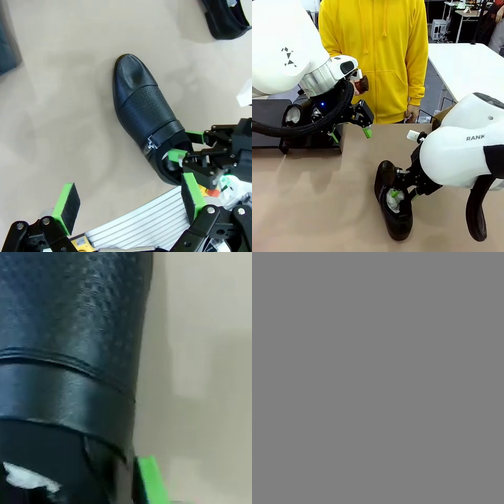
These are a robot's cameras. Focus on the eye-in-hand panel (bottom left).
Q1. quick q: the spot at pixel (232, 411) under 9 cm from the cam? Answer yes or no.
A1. no

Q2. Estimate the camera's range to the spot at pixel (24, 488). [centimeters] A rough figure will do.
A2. I'd estimate 14 cm.

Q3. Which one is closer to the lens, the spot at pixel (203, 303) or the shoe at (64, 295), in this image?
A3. The shoe at (64, 295), by the look of it.

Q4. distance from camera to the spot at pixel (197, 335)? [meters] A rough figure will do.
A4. About 0.20 m.

